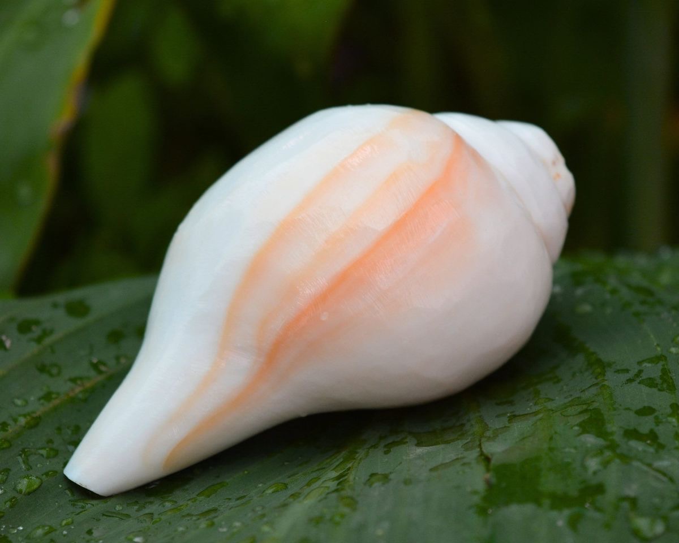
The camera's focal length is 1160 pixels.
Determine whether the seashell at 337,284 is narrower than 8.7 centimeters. Yep.
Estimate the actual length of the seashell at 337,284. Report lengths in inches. 3.1 inches.
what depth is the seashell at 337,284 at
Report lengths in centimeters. 15.4 centimeters.
